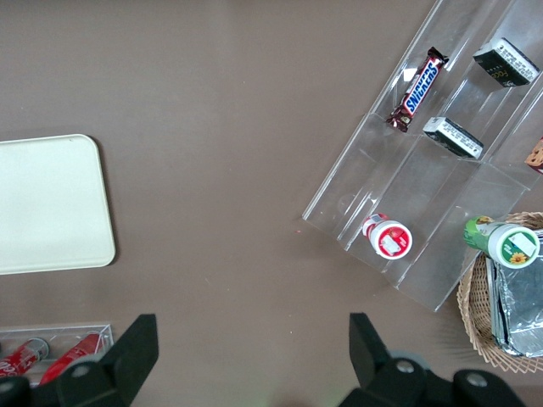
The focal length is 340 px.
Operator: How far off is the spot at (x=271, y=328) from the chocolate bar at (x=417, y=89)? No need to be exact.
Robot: Around 50 cm
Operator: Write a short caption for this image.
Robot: A robot gripper above a tabletop with trays, a basket and small packaged goods.
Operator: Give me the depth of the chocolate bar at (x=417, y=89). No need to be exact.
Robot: Around 50 cm
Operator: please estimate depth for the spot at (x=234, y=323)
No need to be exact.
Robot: Around 67 cm
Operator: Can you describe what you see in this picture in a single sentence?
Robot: Two black gripper parts reach in from the bottom of the view over a brownish-grey surface holding a white tray, a clear bin with red cans, a clear divided tray with a wrapped bar, small boxes and white-lidded containers, and a wicker basket with a silvery packet.
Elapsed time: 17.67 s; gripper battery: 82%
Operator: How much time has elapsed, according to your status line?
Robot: 17.67 s
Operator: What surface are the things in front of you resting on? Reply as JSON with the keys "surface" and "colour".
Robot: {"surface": "smooth flat tabletop", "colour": "brownish grey"}
